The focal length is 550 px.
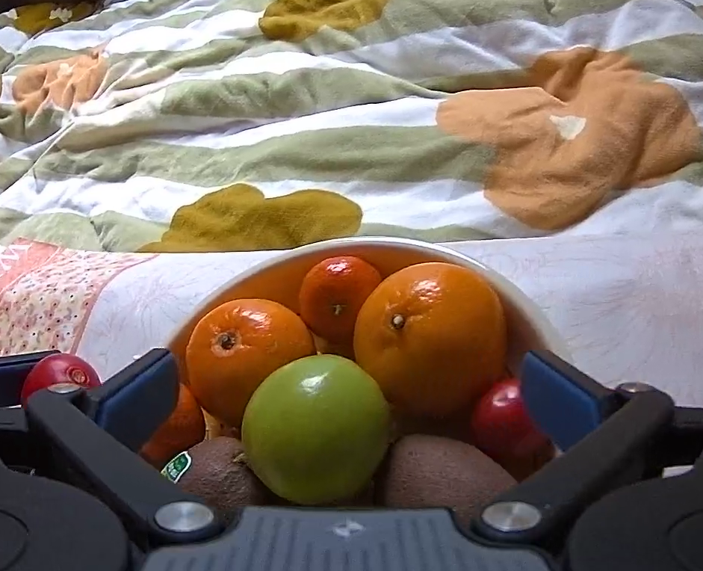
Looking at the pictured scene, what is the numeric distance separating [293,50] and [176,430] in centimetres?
68.8

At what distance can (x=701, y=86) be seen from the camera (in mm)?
490

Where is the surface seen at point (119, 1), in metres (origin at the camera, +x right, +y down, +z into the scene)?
(-0.600, -0.713, 1.206)

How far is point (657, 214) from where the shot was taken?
0.46 m

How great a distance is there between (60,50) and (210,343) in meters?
1.12

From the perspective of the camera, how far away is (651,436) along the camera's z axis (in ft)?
0.25

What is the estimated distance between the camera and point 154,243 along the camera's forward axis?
64.8 centimetres

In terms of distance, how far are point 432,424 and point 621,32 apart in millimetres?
582

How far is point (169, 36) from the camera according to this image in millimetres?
909

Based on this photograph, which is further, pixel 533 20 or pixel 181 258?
pixel 533 20

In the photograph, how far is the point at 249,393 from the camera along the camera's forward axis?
0.23 metres

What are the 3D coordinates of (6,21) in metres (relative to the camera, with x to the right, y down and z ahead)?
(-0.900, -0.657, 1.120)

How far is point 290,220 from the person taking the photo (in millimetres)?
587

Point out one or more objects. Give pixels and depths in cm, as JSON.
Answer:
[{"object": "green apple", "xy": [316, 427], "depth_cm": 19.1}]

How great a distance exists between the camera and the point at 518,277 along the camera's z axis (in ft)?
0.89

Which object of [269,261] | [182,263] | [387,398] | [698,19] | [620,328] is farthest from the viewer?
[698,19]

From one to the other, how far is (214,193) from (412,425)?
1.729 ft
